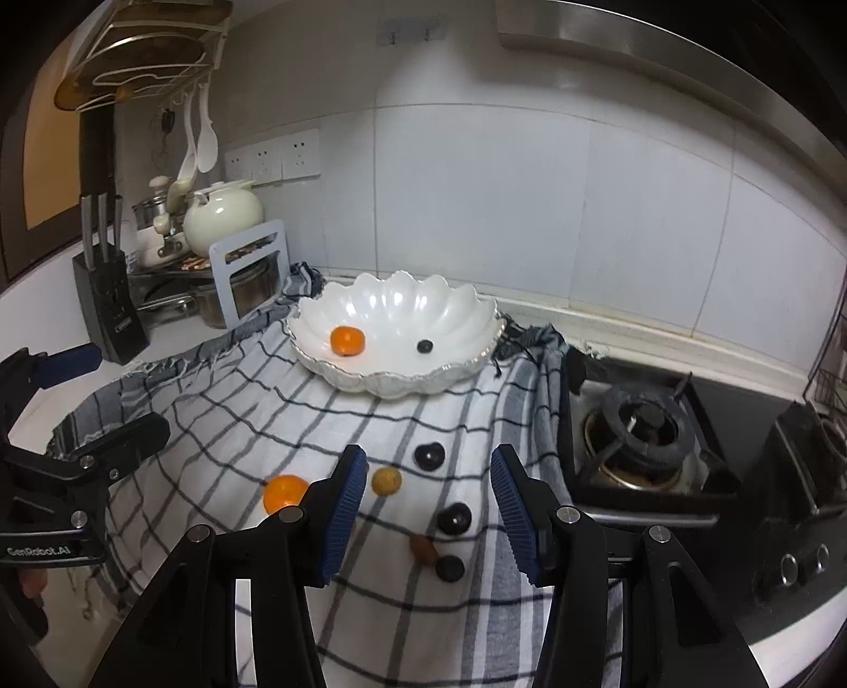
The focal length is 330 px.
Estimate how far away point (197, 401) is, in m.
0.352
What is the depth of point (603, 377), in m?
0.327
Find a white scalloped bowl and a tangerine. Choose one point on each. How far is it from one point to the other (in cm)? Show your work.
White scalloped bowl: at (466, 313), depth ≈ 48.4 cm
Tangerine: at (347, 341), depth ≈ 41.1 cm
Difference in the image plane ≈ 16.8 cm
Depth difference = 48.4 - 41.1 = 7.3 cm
Distance = √(difference in the image plane² + depth difference²) = √(16.8² + 7.3²) = 18.3 cm
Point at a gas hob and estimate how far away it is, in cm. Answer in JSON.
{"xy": [641, 434], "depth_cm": 27.6}
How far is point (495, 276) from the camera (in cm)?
51.1
